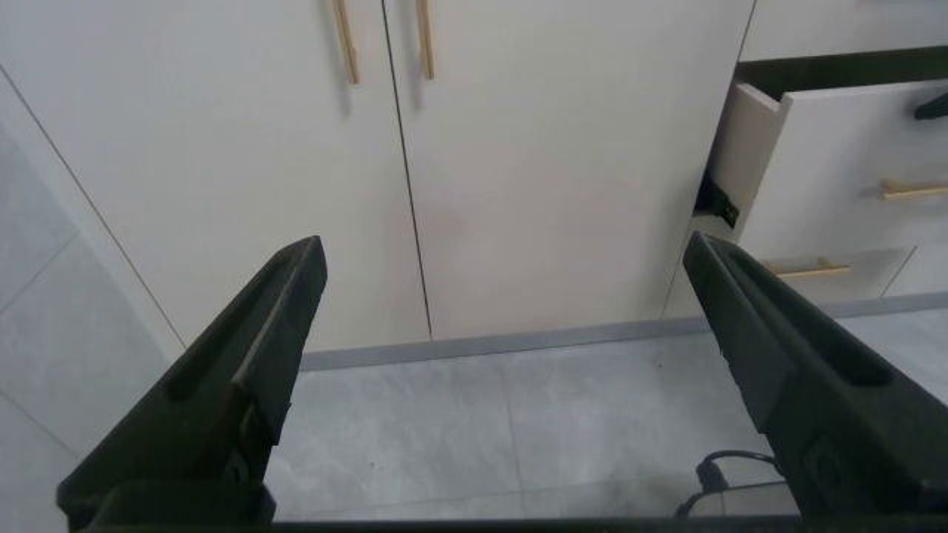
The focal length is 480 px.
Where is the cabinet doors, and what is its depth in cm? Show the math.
Position in the image: (563, 148)
Edge pixels: (412, 169), (702, 169)
Size in pixels = 702 − 412 = 290 px
Real size ≈ 41.0 cm
Depth = focal length × real size ÷ size in pixels = 480 × 41.0 ÷ 290 = 67.9 cm
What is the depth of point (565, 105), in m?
0.599
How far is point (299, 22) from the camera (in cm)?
50.3
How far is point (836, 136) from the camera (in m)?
0.550
